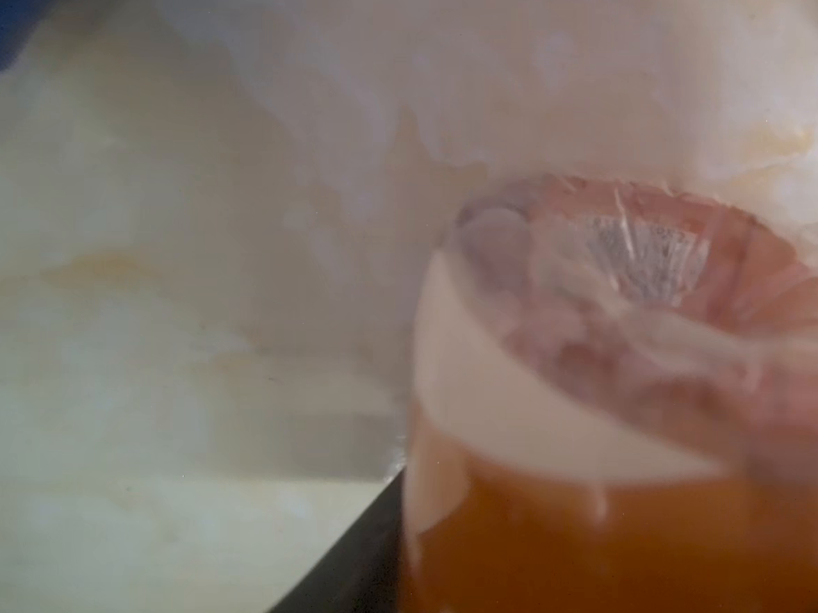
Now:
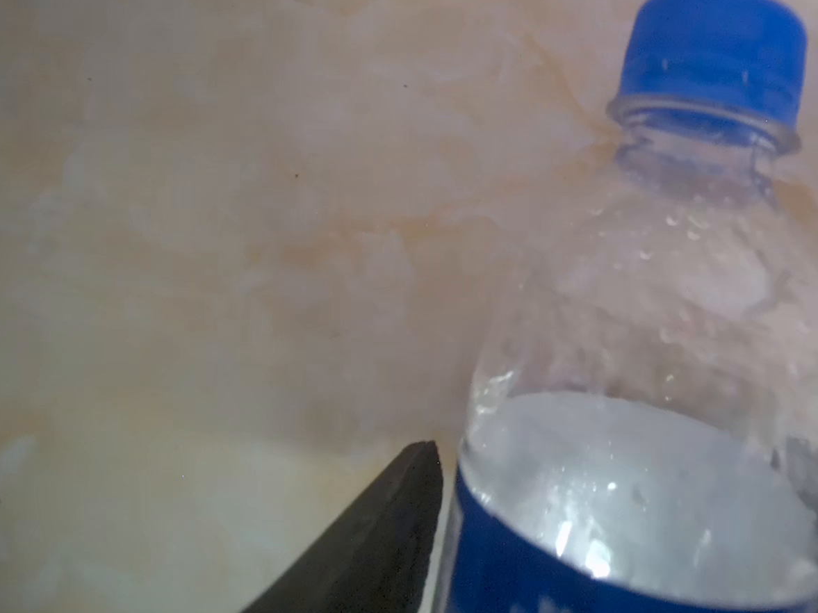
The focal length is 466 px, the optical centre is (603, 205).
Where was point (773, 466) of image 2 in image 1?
moved
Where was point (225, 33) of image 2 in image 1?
out of view
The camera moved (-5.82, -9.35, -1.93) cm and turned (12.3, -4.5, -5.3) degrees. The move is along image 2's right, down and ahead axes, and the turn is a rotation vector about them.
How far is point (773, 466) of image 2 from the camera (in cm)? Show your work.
In image 1: it moved, so can't triangulate
Depth by eye ≈ 6.5 cm
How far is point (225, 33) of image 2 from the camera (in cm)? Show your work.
In image 1: out of view, so can't triangulate
Depth by eye ≈ 10.9 cm
